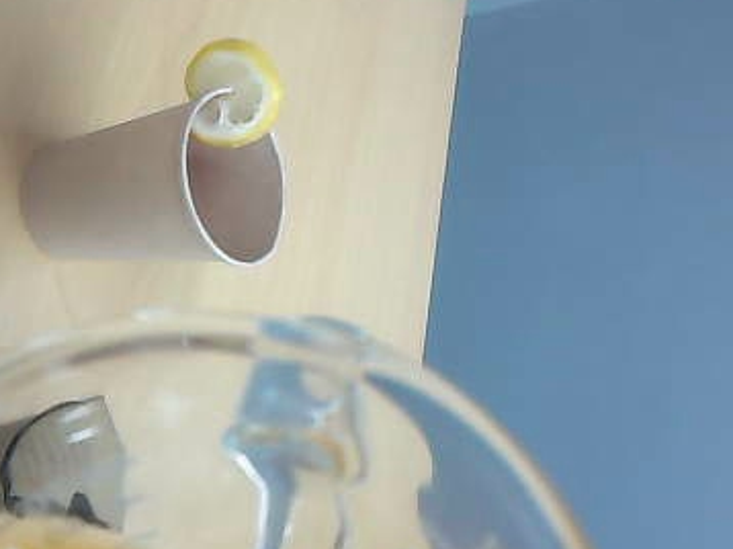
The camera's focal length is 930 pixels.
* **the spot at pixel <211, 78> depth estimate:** 0.4 m
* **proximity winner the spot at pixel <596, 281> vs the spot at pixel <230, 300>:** the spot at pixel <230, 300>
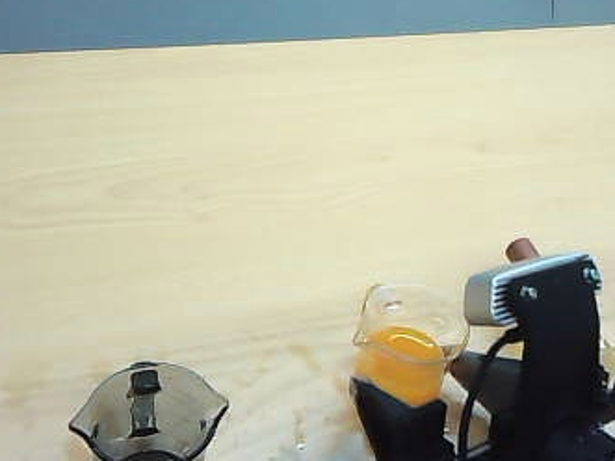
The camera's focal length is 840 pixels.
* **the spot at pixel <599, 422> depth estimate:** 0.4 m
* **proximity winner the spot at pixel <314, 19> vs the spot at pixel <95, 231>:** the spot at pixel <95, 231>
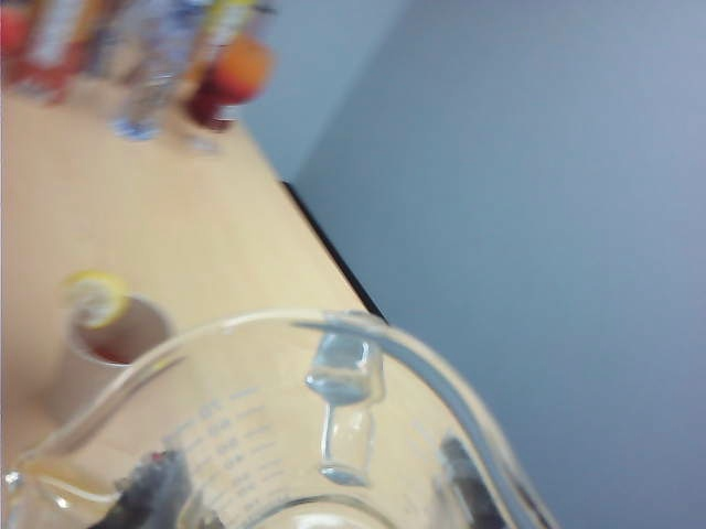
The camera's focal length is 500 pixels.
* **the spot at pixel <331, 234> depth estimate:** 2.4 m
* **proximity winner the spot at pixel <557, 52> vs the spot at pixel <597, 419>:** the spot at pixel <597, 419>
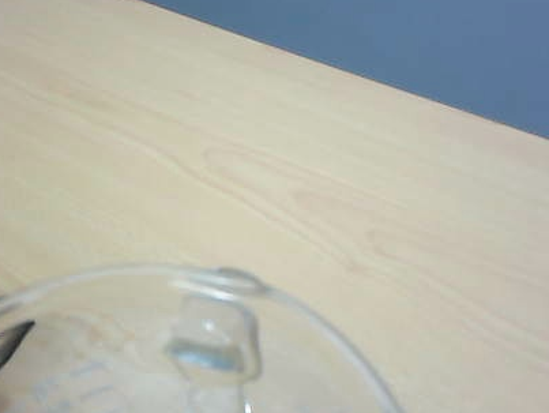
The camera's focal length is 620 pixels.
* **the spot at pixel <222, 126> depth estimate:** 0.4 m
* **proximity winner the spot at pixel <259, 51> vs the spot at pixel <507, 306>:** the spot at pixel <507, 306>
